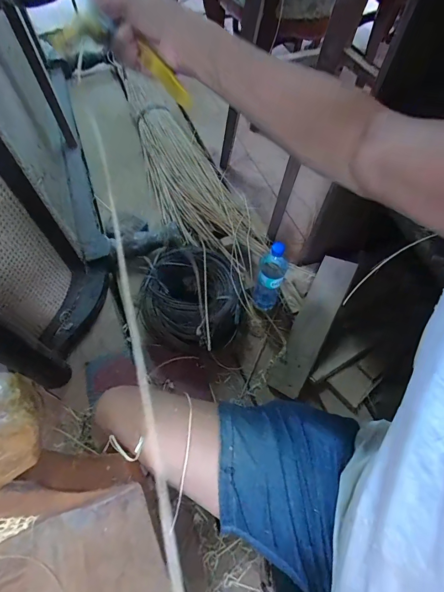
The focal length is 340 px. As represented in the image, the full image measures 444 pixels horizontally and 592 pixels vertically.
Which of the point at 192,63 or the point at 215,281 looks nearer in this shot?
the point at 192,63

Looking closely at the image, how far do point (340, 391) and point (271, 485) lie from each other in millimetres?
520

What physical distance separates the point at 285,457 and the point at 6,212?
749 millimetres

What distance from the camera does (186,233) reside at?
3.495ft

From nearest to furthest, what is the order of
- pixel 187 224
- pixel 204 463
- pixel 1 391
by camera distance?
pixel 1 391
pixel 204 463
pixel 187 224

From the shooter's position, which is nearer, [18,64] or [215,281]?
[215,281]

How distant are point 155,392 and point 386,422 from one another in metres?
0.343

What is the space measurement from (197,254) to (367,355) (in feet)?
1.729

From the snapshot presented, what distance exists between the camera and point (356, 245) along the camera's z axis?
3.401 ft

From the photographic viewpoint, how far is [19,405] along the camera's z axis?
0.171m

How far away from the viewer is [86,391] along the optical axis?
0.888m

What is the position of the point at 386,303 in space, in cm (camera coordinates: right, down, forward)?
(42.5, 1.8, 87.5)

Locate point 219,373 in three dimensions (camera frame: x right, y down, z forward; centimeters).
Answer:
(-0.7, 21.1, 91.5)

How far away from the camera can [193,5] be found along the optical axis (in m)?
1.463

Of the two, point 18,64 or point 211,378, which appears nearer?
point 211,378

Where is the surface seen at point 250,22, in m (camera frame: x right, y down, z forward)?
(0.094, -0.898, 1.109)

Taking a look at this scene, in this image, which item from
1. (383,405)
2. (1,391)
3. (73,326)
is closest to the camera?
(1,391)

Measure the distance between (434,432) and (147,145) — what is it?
50.13 inches

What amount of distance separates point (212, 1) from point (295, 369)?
1.465m

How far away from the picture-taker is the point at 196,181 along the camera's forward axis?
1.151m

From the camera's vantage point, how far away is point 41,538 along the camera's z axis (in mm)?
374

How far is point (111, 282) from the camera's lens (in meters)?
1.053

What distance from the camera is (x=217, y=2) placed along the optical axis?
4.339 ft
